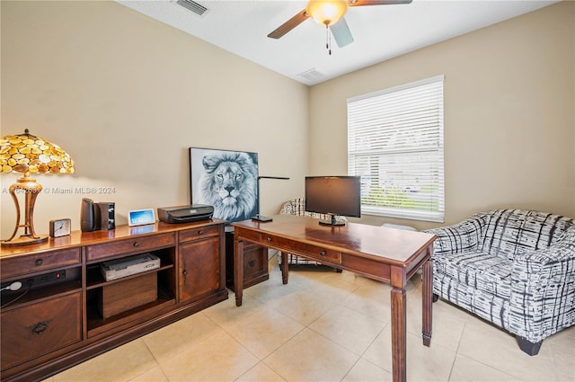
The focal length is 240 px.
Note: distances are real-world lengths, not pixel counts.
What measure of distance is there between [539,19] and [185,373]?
434cm

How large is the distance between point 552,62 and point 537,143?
77cm

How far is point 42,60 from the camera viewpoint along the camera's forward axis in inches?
73.0

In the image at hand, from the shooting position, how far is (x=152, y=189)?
2436 millimetres

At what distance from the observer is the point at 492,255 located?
91.2 inches

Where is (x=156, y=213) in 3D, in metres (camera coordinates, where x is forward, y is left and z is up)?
(2.46, 1.36, -0.23)

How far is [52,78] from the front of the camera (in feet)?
6.21

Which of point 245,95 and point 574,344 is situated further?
point 245,95

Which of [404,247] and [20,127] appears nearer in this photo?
[404,247]

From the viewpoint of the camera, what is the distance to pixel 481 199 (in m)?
2.72

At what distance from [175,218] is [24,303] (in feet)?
3.40

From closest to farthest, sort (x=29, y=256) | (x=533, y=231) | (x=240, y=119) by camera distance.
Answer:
(x=29, y=256), (x=533, y=231), (x=240, y=119)

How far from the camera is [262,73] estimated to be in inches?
136

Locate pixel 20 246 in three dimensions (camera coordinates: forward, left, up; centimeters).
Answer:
(150, 169, -35)

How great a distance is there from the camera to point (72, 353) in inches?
62.7

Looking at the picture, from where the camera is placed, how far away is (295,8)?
226cm

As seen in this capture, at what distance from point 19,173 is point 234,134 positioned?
6.48 ft

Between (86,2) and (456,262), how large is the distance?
13.0 feet

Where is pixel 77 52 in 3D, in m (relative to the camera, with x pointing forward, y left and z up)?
(2.01, 1.77, 1.17)

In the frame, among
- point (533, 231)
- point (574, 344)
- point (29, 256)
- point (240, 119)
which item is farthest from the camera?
point (240, 119)

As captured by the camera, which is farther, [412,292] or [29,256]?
[412,292]

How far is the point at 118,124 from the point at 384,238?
253 cm

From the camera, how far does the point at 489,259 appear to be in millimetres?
2188
